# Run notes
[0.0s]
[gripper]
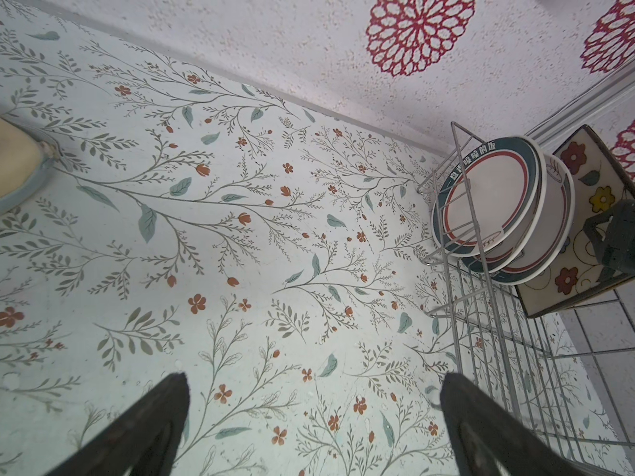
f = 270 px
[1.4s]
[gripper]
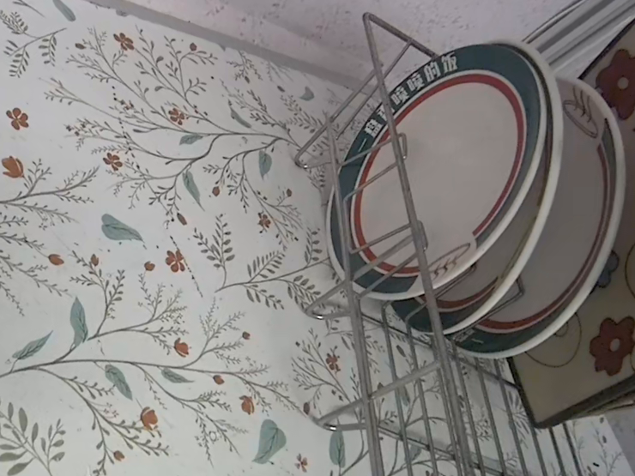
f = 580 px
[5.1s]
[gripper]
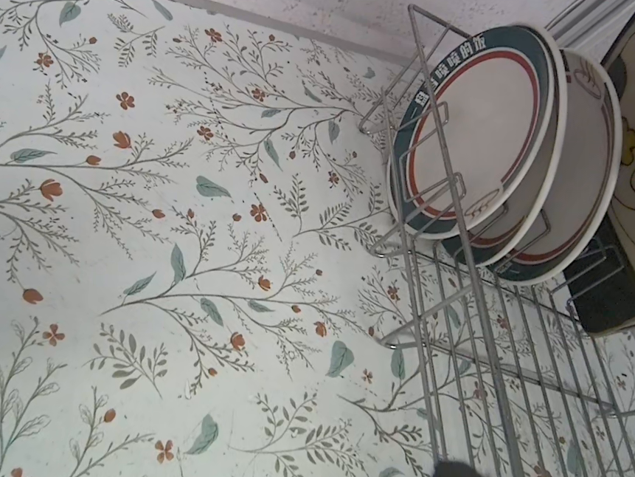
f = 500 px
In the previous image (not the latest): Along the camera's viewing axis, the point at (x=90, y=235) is 35.0 cm out.
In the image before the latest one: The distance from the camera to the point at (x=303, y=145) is 58.1 cm.
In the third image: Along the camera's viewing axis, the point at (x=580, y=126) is 46.8 cm out.
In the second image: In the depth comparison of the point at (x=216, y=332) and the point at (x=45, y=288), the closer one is the point at (x=45, y=288).
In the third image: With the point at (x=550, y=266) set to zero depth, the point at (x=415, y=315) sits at -6.6 cm.
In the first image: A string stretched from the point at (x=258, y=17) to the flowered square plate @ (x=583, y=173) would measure 51.3 cm.
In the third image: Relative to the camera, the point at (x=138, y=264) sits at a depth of 32.8 cm.
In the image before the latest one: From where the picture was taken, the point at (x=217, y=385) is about 37.1 cm away.
